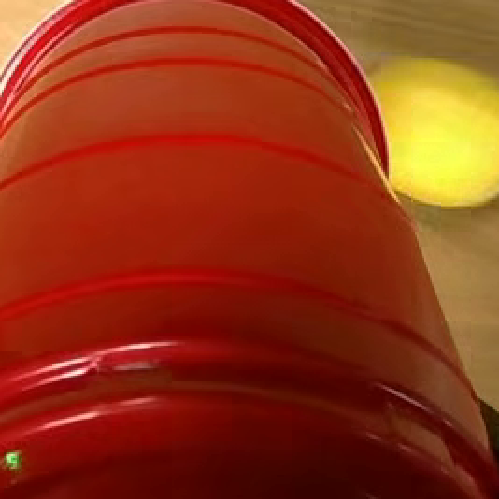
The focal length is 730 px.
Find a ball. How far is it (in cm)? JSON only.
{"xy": [453, 133], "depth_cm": 25.4}
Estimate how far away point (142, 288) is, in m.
0.068
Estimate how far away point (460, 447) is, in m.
0.069
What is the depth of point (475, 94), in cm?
25.6
